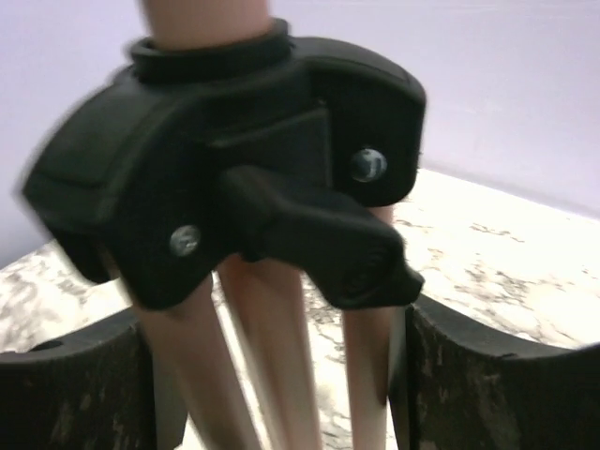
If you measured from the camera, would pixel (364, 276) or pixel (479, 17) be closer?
pixel (364, 276)

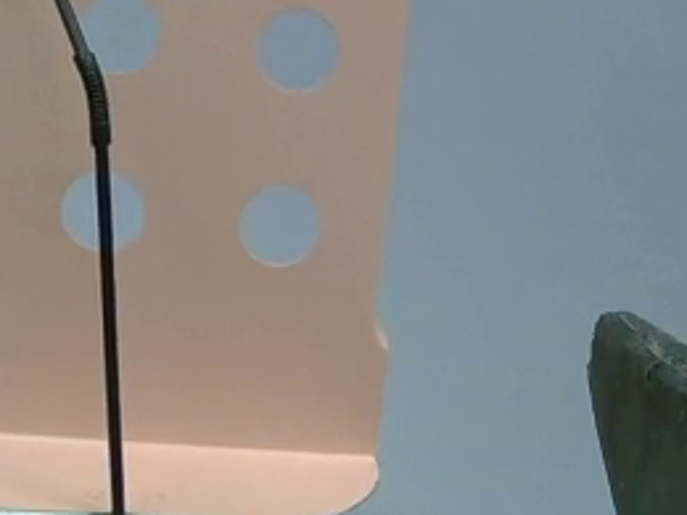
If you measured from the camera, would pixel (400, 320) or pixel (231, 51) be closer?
pixel (231, 51)

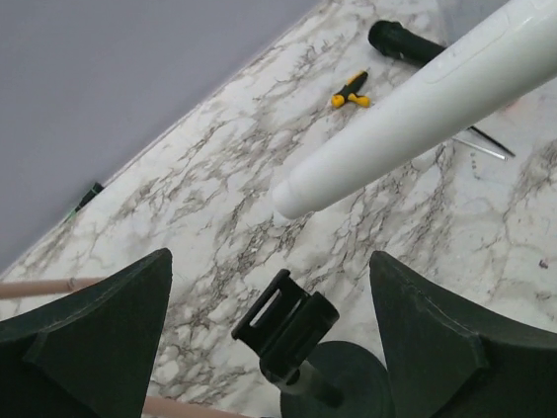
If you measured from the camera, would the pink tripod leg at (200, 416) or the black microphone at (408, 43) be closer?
pink tripod leg

